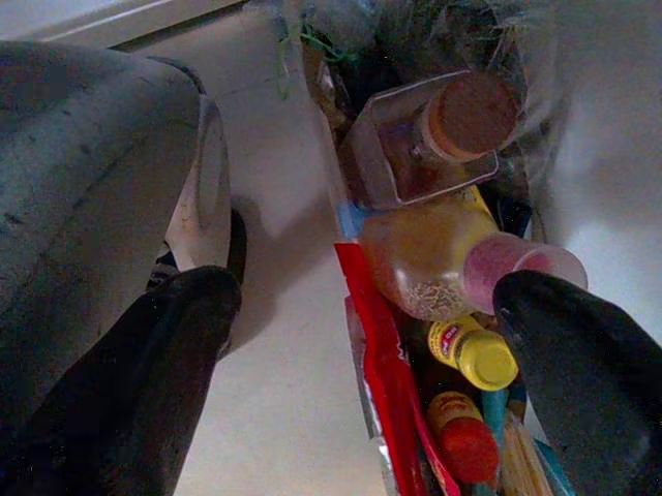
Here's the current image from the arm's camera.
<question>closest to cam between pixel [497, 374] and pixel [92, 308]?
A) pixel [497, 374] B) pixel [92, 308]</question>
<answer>B</answer>
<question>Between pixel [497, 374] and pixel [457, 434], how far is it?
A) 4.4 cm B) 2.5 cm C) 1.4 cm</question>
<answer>A</answer>
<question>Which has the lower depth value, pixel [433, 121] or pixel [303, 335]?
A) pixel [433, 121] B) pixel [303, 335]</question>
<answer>A</answer>
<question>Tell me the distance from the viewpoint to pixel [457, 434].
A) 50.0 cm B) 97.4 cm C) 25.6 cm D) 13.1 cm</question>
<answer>C</answer>
